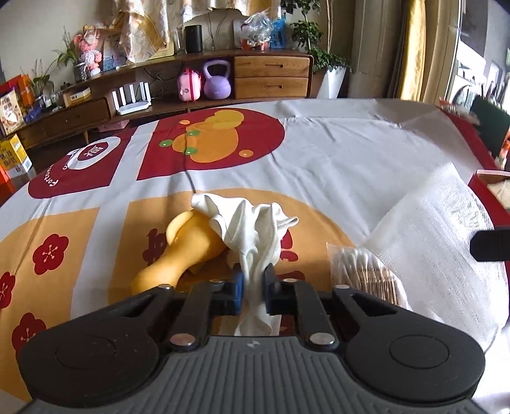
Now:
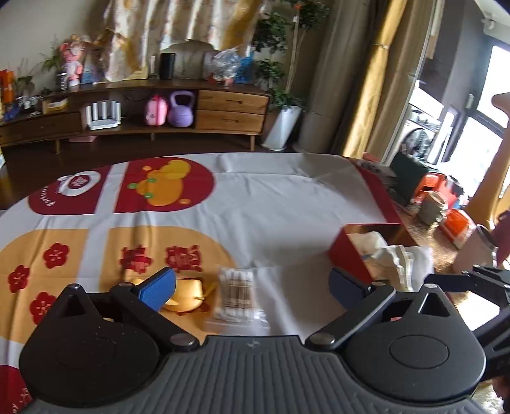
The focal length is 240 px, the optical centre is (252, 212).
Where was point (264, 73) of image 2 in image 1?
[301, 35]
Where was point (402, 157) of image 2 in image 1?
[482, 103]
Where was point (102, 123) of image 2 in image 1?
[132, 106]
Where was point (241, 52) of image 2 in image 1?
[272, 15]
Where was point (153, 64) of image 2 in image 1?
[178, 39]
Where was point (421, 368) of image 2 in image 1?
on the gripper
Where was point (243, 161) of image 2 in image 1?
[311, 107]
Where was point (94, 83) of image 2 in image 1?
[117, 67]
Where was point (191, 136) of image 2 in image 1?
hidden
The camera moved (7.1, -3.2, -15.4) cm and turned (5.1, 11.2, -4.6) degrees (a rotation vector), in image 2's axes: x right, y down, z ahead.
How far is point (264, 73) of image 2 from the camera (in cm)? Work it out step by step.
Match in image 1: (301, 35)
Lens distortion: too large to triangulate
Depth by eye ≈ 162.7 cm
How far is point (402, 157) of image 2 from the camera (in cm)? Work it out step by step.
Match in image 1: (482, 103)
Lens distortion: too large to triangulate
Depth by eye ≈ 63.1 cm
